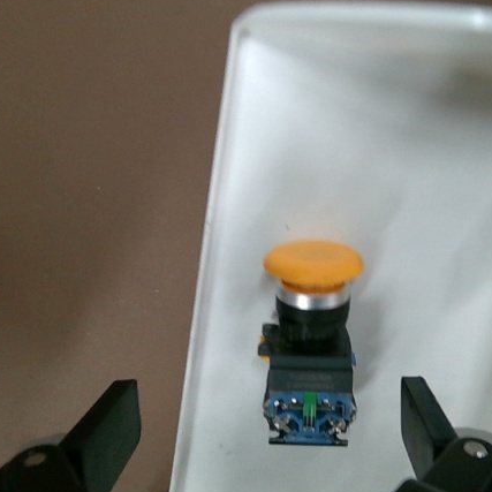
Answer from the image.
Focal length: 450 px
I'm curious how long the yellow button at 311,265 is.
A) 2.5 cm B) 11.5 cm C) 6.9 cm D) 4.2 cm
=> D
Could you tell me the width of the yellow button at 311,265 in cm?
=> 2.3 cm.
